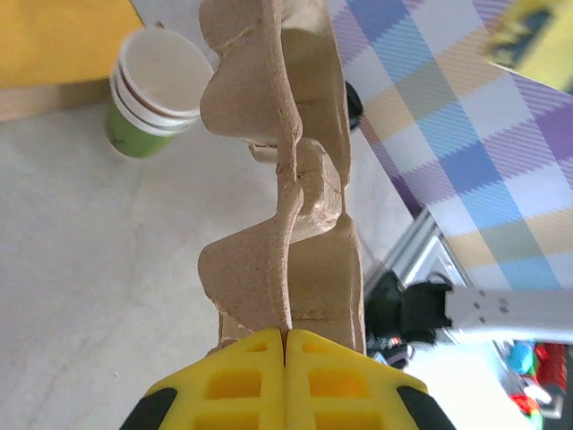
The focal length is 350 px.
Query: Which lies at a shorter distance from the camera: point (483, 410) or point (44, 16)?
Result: point (44, 16)
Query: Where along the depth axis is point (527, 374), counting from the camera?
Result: around 82.1 centimetres
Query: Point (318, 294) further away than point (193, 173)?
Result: no
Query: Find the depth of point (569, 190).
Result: around 60.1 centimetres
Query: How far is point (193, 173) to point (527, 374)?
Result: around 89.4 centimetres
